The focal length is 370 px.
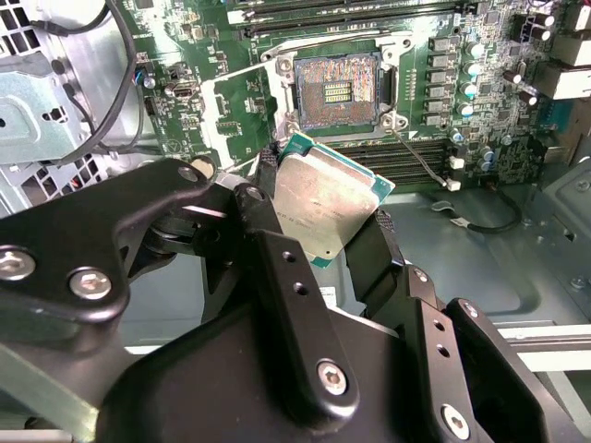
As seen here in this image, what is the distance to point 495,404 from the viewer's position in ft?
0.298

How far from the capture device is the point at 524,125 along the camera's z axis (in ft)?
0.899

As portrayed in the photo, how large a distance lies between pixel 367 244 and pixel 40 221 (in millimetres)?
107

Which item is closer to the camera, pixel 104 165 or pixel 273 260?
pixel 273 260

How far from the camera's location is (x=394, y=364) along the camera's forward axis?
82 millimetres

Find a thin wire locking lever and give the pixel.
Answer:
[420,159]

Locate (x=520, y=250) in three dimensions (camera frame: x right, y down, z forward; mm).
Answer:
(153, 21, 246)

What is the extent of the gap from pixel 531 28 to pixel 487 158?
0.092m

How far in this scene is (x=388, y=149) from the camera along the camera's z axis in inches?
11.33

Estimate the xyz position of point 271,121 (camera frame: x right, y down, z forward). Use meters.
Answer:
(-0.018, -0.075, 0.278)

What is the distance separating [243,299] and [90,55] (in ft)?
0.862

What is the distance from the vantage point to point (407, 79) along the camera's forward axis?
0.256 metres

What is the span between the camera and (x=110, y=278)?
6.6cm

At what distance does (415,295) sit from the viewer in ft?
0.352

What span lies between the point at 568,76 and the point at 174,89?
25.9 cm

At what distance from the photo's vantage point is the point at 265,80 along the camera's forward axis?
0.260 m

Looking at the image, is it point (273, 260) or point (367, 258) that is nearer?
point (273, 260)

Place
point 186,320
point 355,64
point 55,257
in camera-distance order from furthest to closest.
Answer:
point 355,64 > point 186,320 > point 55,257

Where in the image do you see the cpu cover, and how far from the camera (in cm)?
[238,110], 27.4 cm
